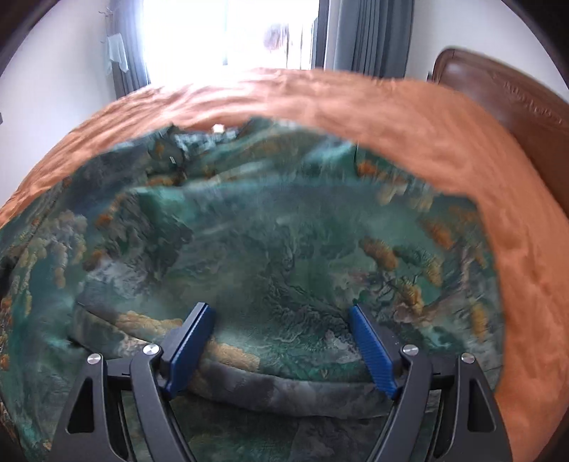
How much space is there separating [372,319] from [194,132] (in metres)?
0.340

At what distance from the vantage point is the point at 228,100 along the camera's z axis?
0.414 m

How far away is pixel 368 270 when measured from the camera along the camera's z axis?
0.411 feet

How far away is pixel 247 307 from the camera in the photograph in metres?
0.116

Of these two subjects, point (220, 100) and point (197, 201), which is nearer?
point (197, 201)

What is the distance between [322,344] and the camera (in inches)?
4.01

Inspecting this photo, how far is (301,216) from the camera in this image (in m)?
0.151

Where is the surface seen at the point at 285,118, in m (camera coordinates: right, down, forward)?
(0.012, -0.217, 0.331)

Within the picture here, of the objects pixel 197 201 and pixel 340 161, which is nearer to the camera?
pixel 197 201

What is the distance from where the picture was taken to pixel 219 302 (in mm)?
119

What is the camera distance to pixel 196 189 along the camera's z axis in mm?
168

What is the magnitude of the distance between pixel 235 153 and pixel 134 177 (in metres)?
0.122

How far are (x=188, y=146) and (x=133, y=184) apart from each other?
89 millimetres

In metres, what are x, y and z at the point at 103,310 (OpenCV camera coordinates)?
(-0.107, 0.040, 0.098)

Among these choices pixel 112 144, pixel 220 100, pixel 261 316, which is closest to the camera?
pixel 261 316

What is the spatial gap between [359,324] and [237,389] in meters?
0.067

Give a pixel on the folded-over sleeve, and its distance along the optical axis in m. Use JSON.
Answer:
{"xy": [284, 267], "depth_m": 0.129}

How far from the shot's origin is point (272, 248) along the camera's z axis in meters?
0.137
